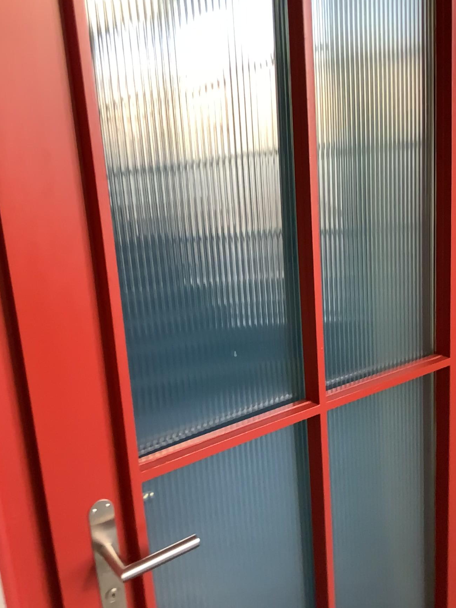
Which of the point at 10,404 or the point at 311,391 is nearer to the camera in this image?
the point at 10,404

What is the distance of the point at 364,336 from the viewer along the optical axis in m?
1.57

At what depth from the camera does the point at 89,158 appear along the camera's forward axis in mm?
746

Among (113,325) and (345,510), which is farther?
(345,510)

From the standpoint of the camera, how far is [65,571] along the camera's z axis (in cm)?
83

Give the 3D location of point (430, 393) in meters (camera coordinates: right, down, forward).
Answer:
(0.47, 0.21, 1.31)

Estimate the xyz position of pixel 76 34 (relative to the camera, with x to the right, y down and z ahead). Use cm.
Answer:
(-19, -34, 72)

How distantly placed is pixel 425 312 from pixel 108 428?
0.80 meters

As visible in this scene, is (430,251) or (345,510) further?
(345,510)

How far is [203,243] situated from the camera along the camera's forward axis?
3.54 metres

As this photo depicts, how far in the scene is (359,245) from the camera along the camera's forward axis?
1.60 metres

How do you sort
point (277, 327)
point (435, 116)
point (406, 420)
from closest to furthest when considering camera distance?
point (435, 116) < point (406, 420) < point (277, 327)

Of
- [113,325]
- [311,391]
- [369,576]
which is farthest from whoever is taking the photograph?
[369,576]

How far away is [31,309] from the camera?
0.74 meters

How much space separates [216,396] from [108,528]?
2.16 m

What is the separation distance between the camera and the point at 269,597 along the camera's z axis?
1106 millimetres

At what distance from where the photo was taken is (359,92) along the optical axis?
4.97 ft

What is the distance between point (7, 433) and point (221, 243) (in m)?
2.83

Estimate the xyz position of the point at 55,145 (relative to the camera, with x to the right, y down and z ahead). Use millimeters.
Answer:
(-228, -209, 740)

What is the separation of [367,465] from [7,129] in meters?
1.38

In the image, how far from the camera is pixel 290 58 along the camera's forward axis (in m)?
0.94

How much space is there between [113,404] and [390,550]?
4.22 feet

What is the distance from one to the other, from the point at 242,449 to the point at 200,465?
0.09 meters
